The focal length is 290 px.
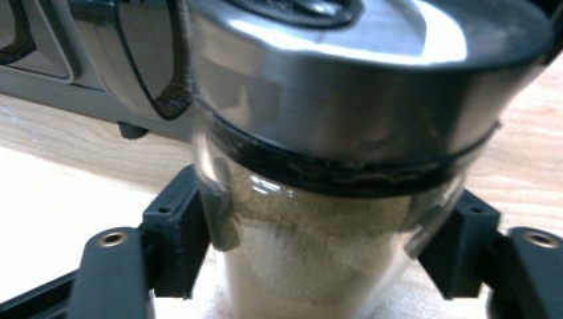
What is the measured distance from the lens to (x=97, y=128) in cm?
24.3

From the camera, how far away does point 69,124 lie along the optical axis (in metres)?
0.244

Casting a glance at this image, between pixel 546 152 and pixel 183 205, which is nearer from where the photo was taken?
pixel 183 205

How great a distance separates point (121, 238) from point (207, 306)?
89 millimetres

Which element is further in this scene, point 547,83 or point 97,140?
point 547,83

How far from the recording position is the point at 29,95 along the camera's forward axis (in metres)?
0.258

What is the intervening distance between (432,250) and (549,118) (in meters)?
0.317

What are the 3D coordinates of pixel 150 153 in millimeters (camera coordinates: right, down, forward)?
(-101, -5, 224)

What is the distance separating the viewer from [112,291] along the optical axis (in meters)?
0.051

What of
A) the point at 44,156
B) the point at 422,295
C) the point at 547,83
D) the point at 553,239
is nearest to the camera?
the point at 553,239

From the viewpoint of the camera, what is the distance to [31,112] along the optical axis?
0.825 ft

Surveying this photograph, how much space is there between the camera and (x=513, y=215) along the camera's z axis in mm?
201

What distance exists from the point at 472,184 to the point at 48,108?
363 mm

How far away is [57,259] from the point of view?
0.159 metres

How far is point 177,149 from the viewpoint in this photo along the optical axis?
229 millimetres

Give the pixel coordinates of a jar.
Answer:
(312, 200)

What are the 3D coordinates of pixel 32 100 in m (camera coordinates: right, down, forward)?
(-0.227, -0.054, 0.262)
